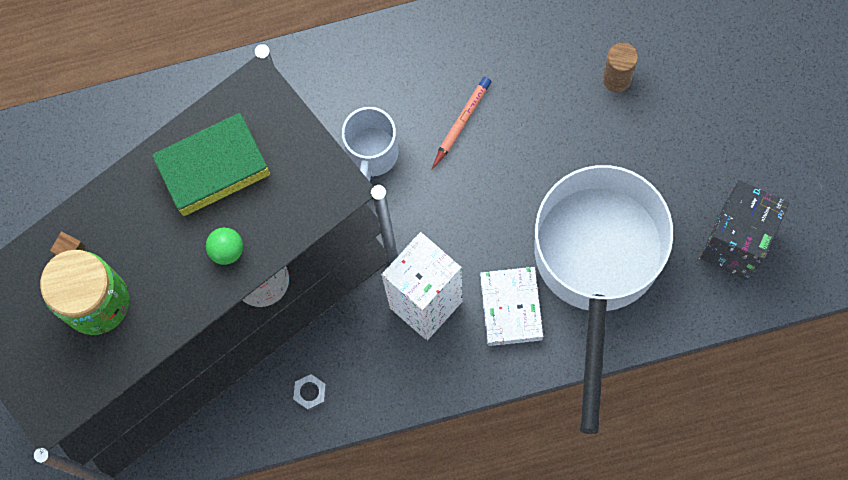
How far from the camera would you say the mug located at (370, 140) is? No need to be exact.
7 feet

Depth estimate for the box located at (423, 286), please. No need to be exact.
6 feet

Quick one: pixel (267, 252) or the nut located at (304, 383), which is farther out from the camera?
the nut located at (304, 383)

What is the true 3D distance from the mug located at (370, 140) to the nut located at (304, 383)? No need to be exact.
1 foot

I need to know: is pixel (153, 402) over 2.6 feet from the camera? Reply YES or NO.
YES

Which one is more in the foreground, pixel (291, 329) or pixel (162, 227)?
pixel (162, 227)

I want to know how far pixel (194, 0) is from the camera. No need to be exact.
10 feet

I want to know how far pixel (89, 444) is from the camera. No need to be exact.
6 feet

